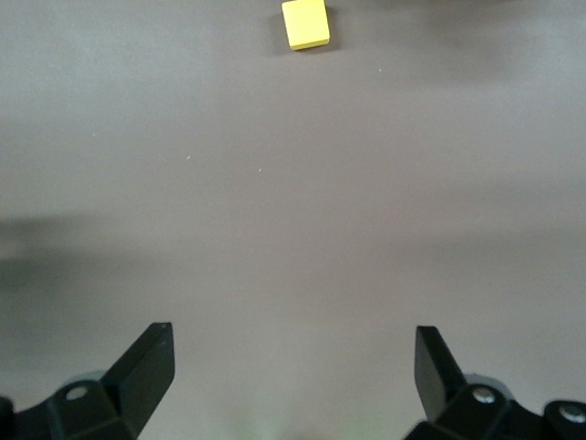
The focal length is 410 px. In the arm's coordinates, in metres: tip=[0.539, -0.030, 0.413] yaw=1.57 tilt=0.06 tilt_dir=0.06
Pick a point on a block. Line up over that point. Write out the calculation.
Block: pixel (307, 23)
Spot straight below the gripper: (313, 176)
Error right in the picture: about -0.003 m
Error up in the picture: about 0.191 m
Picture right, in the arm's axes = (cos(yaw), sin(yaw)) = (cos(1.57), sin(1.57)) = (0.001, 1.000)
Picture up, in the arm's axes = (-sin(yaw), cos(yaw)) = (-1.000, 0.001)
Move = error right * picture right + error up * picture up = -0.003 * (0.001, 1.000) + 0.191 * (-1.000, 0.001) = (-0.191, -0.003) m
New position = tip + move = (0.539, -0.030) + (-0.191, -0.003) = (0.348, -0.033) m
Distance to move = sqrt((-0.191)^2 + (-0.003)^2) = 0.191 m
Already lined up (within 0.02 m)? 0.191 >= 0.02, so no
